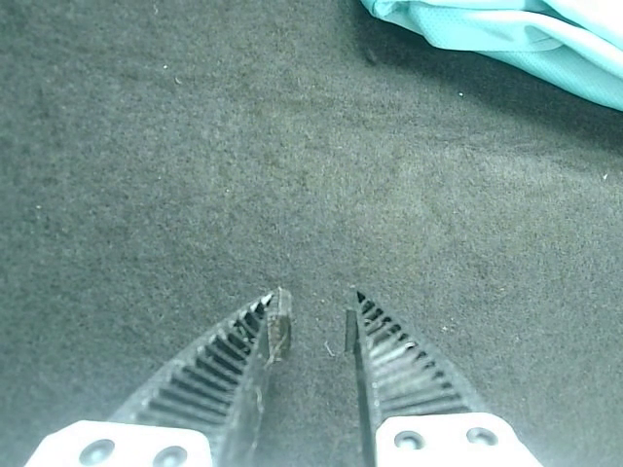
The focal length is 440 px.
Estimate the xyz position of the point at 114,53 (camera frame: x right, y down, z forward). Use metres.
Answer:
(-0.071, -0.062, 0.152)

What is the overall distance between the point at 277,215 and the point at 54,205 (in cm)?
6.8

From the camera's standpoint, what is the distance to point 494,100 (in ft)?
0.584

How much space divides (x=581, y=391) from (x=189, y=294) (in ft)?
0.453

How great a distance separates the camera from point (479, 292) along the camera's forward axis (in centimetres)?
15.6

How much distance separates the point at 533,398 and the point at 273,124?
0.131 metres

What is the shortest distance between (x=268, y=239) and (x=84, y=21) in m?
0.099

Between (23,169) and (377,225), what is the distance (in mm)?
115

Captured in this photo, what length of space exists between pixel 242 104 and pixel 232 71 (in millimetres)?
13

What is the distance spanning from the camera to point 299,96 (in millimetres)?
161

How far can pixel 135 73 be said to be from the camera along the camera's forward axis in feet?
0.497

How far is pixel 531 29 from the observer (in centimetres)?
16.0

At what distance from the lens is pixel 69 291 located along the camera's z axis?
0.131m

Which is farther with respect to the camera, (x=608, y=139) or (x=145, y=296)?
(x=608, y=139)

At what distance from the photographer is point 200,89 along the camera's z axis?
15.5 cm

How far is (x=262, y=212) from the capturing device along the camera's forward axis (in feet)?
0.485

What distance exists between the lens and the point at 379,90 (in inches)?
6.65

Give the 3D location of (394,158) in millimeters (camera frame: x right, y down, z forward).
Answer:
(27, -28, 163)

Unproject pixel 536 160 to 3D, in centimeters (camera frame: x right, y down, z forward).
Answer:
(8.6, -2.9, 17.5)

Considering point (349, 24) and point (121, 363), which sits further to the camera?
point (349, 24)
